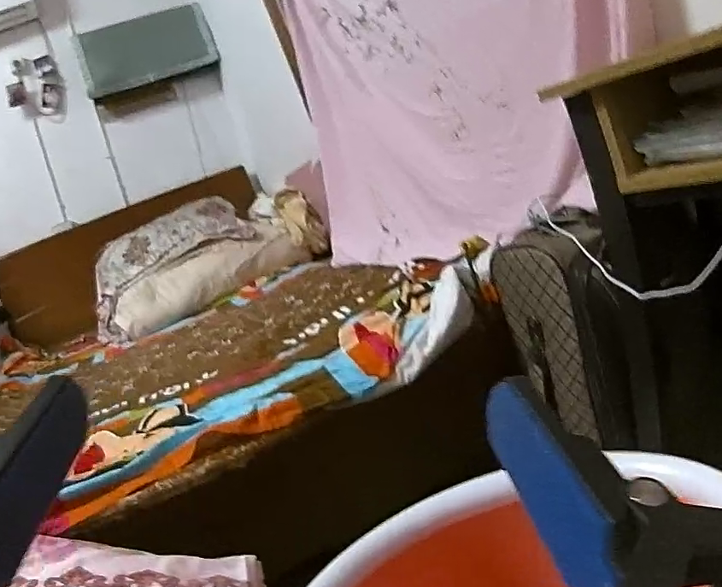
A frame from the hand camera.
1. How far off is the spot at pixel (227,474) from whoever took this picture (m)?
about 0.669 m
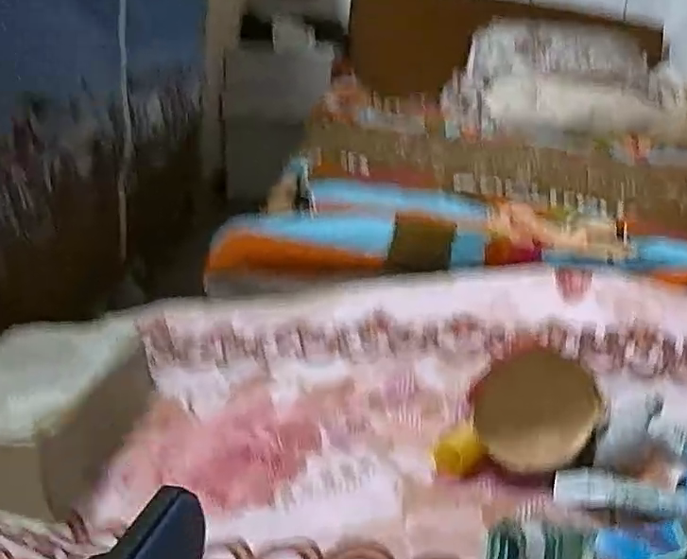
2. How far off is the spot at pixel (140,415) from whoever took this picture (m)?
about 0.273 m
